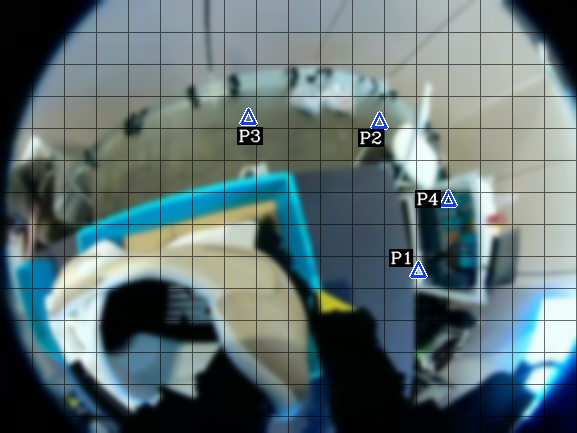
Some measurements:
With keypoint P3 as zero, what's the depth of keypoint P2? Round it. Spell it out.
Thirty-two centimetres
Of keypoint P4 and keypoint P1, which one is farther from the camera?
Keypoint P1
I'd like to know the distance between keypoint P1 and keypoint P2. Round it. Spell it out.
One hundred thirty-six centimetres
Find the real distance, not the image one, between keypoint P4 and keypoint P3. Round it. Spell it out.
One hundred fifty centimetres
